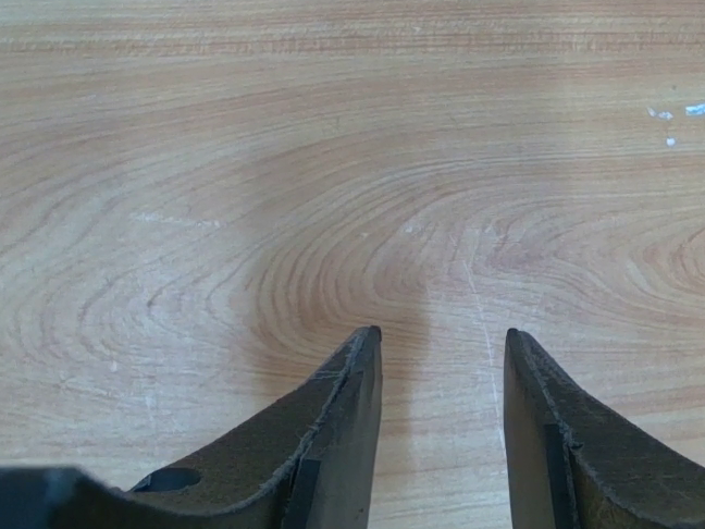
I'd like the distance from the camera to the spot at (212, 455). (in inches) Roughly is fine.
3 in.
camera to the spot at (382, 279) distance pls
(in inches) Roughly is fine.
7 in.
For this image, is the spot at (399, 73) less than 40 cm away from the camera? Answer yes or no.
Yes.
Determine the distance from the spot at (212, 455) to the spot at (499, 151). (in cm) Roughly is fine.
13 cm.
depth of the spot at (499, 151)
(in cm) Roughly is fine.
19 cm.
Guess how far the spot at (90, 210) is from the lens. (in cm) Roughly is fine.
18 cm.
